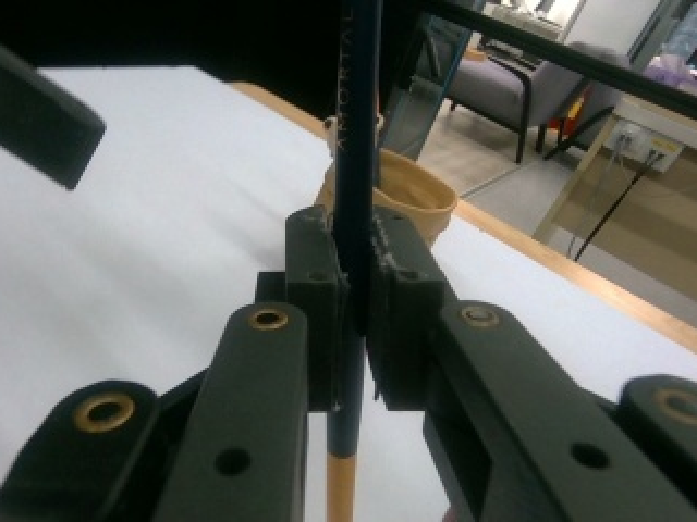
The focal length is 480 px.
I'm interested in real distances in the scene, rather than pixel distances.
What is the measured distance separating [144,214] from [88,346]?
11.7 cm

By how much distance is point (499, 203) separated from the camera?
2551mm

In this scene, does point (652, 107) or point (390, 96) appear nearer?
point (652, 107)

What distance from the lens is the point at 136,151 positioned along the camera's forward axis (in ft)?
1.189

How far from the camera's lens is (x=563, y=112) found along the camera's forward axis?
3.663 metres

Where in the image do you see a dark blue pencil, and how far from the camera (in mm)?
(356, 164), 92 mm

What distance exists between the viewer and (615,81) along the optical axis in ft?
3.328

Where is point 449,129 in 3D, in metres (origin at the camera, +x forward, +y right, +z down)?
(3.452, 0.716, -0.944)

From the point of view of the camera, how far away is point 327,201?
275 millimetres

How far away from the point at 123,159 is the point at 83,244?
110mm

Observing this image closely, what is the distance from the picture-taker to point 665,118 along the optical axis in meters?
1.304

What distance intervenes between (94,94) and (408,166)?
307 millimetres

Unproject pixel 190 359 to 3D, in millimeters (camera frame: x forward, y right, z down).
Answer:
(221, -76, 47)

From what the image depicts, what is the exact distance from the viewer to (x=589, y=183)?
1.463 metres

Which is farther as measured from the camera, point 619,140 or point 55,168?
point 619,140

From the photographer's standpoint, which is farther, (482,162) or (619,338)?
(482,162)

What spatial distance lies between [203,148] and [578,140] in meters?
3.712

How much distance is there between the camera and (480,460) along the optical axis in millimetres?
68
